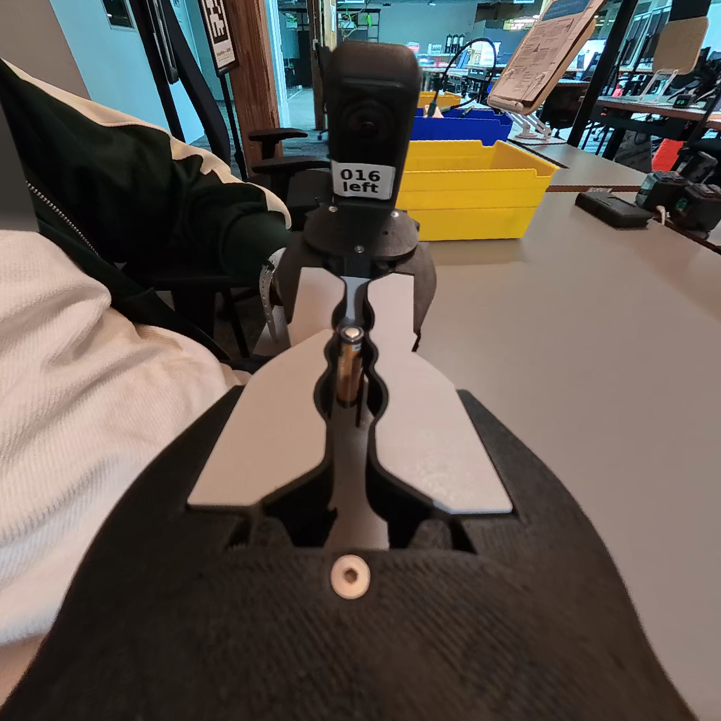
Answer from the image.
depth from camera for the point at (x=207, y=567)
roughly 5.1 cm

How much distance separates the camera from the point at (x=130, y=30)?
roughly 331.5 cm

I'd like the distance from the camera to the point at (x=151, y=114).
roughly 358.4 cm

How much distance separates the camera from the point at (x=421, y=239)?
roughly 50.6 cm

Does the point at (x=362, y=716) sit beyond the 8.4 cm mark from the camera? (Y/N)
N

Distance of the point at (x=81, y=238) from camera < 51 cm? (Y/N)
Y

